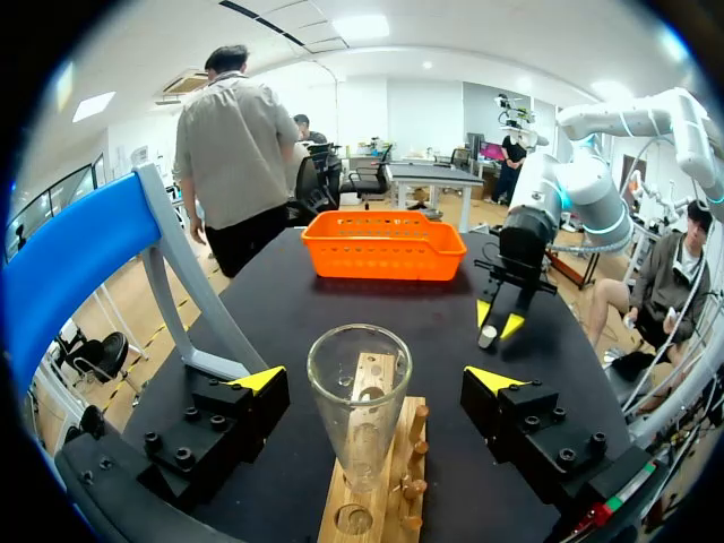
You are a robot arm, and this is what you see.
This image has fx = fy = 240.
the stopper @ (x=485, y=336) camera range ... 0.29 m.
3D distance between the point at (x=499, y=113) and the stopper @ (x=485, y=336) ... 5.69 m.
additional distance the point at (x=499, y=113) beyond the point at (x=484, y=453) ... 3.52 m.
excess range of the point at (x=332, y=170) relative to the point at (x=365, y=233) ... 1.78 m.
the point at (x=384, y=86) depth estimate ... 3.64 m.
range the point at (x=332, y=170) to the point at (x=484, y=453) ... 2.59 m.
depth reading for the point at (x=327, y=153) ... 2.03 m.
